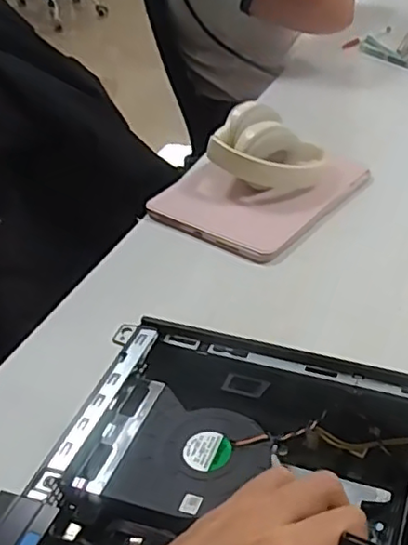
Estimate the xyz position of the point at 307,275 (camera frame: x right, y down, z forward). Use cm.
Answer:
(11.8, 0.5, 68.8)

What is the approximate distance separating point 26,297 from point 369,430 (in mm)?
520

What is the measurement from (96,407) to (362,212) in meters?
0.483

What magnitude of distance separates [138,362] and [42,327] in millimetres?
227

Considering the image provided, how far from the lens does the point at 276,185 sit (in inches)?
32.30

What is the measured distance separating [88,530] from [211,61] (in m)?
1.008

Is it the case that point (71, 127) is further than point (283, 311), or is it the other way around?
point (71, 127)

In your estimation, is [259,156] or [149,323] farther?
[259,156]

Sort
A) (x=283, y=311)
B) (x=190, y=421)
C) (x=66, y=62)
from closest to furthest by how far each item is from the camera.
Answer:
(x=190, y=421) < (x=283, y=311) < (x=66, y=62)

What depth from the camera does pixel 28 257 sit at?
32.15 inches

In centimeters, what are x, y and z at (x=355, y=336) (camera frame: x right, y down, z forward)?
(15.6, 6.5, 60.8)

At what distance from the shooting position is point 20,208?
0.806 m

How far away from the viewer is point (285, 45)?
1177 millimetres

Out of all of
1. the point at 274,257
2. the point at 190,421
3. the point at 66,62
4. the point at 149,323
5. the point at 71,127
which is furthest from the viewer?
the point at 66,62

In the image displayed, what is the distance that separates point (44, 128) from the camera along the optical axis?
2.641 feet

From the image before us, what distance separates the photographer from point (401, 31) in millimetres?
1319

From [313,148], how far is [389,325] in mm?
301

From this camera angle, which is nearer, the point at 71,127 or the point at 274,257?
the point at 274,257

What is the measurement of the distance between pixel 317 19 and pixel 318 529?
40.84 inches

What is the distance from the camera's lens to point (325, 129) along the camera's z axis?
0.921 m

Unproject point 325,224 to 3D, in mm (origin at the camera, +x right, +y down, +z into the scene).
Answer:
(154, -57, 767)

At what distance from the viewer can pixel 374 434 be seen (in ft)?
1.437

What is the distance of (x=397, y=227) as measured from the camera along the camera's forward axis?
74.5cm
